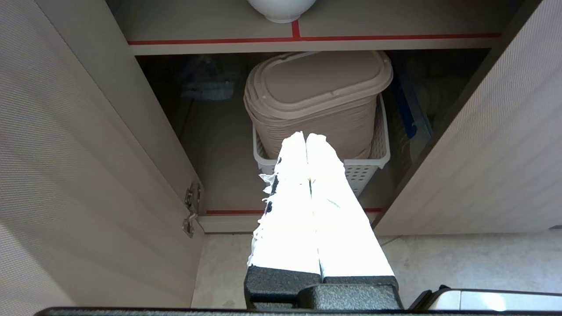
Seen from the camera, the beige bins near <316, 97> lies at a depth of 447 mm.
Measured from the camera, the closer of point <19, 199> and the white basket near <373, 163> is point <19, 199>.
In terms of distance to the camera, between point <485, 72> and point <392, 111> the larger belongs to point <392, 111>.
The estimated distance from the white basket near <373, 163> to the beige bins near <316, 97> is 174 mm.
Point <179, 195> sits 547 mm from the camera.
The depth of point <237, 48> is 382 mm.
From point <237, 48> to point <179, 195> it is 304 mm.
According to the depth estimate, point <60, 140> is 261 mm from the camera.
